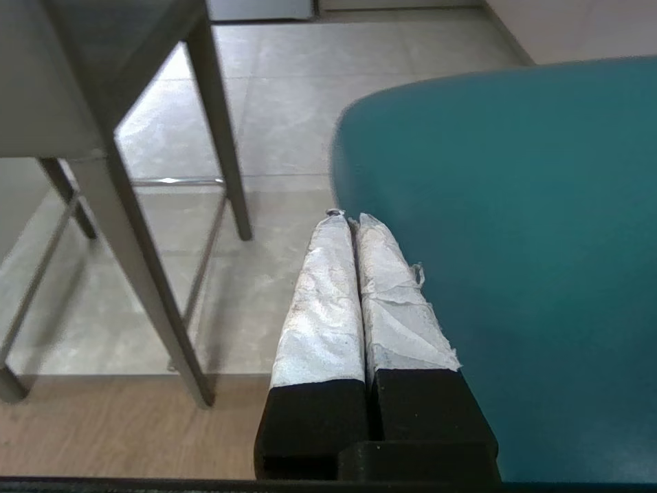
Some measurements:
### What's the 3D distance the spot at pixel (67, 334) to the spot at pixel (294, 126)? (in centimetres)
Estimated: 88.8 centimetres.

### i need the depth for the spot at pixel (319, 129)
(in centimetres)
Its depth is about 140.9 centimetres.

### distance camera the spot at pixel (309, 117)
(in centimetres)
That's 146.1 centimetres.

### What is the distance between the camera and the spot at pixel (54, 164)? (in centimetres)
90.7 centimetres, roughly.

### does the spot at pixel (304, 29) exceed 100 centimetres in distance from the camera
Yes.

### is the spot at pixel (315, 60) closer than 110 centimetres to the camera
No.

